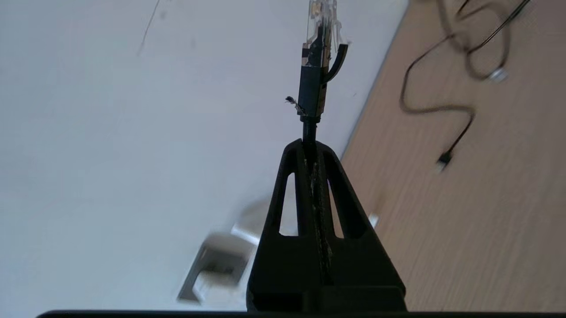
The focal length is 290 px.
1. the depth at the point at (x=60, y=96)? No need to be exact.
32 cm.
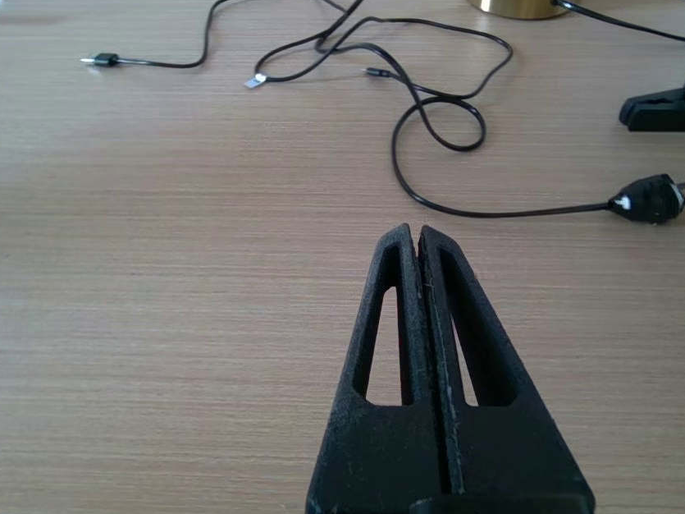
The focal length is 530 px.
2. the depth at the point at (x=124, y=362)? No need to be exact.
30 cm.
